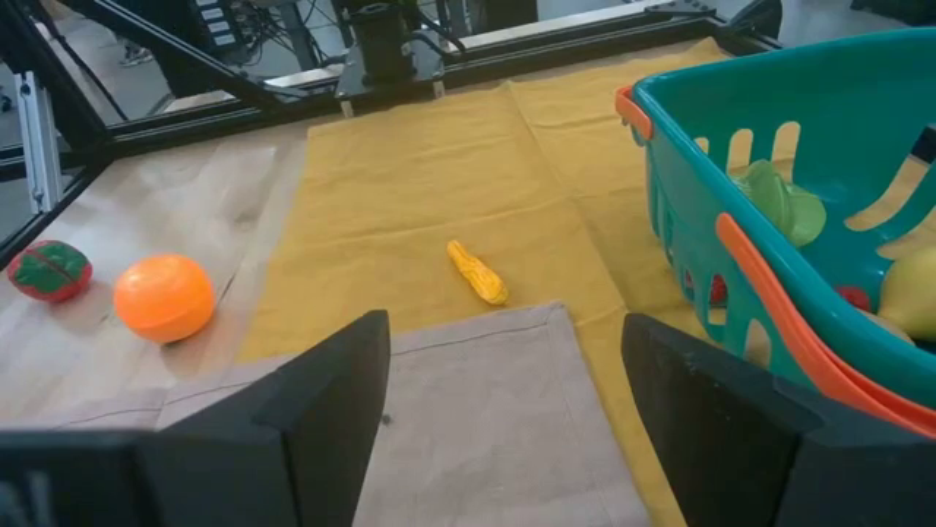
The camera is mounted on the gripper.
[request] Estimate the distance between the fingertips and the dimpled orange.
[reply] 26 centimetres
